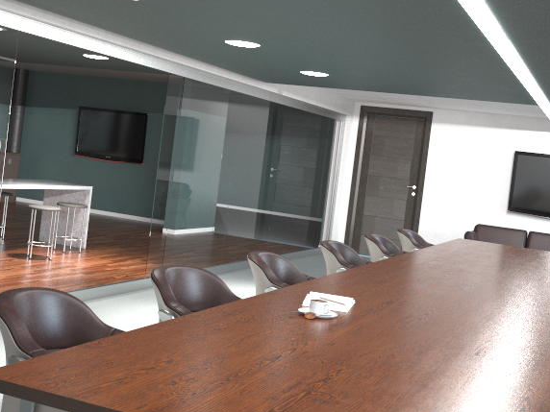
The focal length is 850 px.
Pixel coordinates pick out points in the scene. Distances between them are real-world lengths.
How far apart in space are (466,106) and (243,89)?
347cm

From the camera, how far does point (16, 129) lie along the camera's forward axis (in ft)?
46.4

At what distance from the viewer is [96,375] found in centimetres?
202

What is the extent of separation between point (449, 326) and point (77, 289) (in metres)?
3.83

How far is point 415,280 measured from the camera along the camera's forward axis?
179 inches

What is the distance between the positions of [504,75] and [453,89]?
141 centimetres

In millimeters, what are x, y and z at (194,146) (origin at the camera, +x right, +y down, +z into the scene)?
(-748, -556, 7906)

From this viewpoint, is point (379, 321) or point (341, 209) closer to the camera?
point (379, 321)

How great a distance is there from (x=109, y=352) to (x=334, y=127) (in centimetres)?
971

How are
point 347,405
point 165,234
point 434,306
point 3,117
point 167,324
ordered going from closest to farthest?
1. point 347,405
2. point 167,324
3. point 434,306
4. point 3,117
5. point 165,234

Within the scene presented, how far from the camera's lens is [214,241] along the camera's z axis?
8.61 meters

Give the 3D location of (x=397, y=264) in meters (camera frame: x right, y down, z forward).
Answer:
(0.74, 0.35, 5.22)

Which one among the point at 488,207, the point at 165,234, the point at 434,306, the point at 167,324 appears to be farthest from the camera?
the point at 488,207

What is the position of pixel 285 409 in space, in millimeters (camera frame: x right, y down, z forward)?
(22, 459, 1942)

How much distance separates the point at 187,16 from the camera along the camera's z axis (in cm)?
500

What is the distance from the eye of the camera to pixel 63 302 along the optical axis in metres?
2.76

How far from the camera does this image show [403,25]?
175 inches

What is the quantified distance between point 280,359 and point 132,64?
6704mm

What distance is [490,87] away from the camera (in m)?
6.95

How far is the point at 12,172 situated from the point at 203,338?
12.1 meters

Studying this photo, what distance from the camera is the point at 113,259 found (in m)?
8.89

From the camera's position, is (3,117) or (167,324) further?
(3,117)
